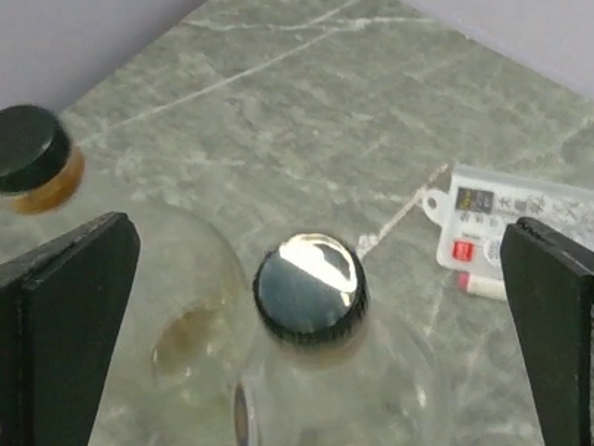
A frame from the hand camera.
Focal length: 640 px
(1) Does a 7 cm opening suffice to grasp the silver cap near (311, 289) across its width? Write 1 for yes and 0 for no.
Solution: 1
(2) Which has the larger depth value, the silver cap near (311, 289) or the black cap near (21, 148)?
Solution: black cap
